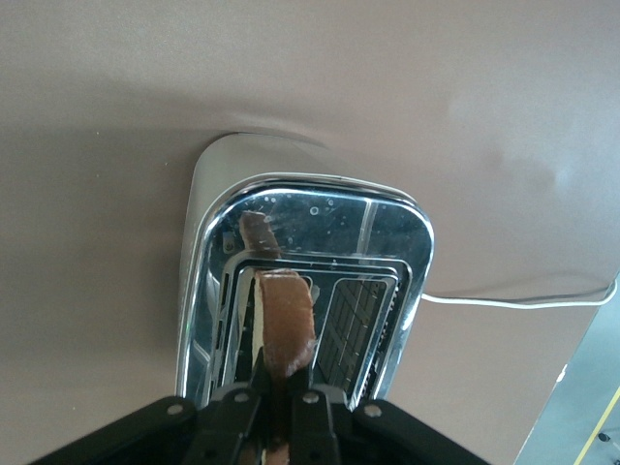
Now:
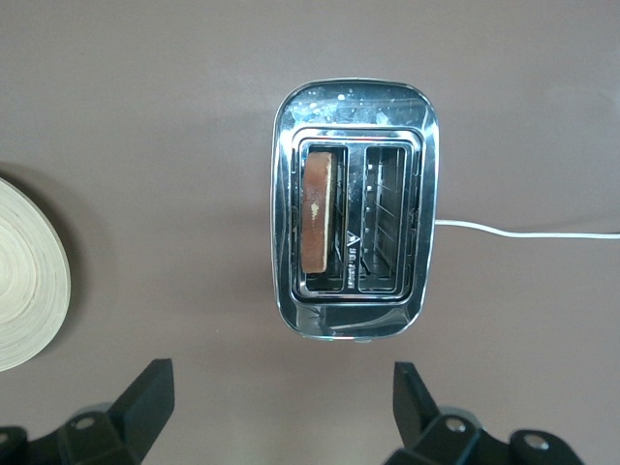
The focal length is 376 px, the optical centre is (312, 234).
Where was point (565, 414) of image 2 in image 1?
hidden
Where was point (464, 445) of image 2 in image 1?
on the gripper
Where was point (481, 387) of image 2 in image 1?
hidden
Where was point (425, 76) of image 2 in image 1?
[389, 118]
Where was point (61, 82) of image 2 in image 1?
out of view
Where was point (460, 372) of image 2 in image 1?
hidden
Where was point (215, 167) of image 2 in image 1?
[81, 200]
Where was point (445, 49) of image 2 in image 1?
[417, 90]
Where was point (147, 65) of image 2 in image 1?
out of view
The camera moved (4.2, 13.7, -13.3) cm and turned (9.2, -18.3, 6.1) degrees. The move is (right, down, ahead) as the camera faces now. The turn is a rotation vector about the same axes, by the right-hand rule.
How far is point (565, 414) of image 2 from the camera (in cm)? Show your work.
Same point in image 1: hidden, so can't triangulate
Depth ≈ 61.7 cm
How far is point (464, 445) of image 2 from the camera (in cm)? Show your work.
Same point in image 1: it moves with the camera, so can't triangulate
Depth ≈ 9.6 cm
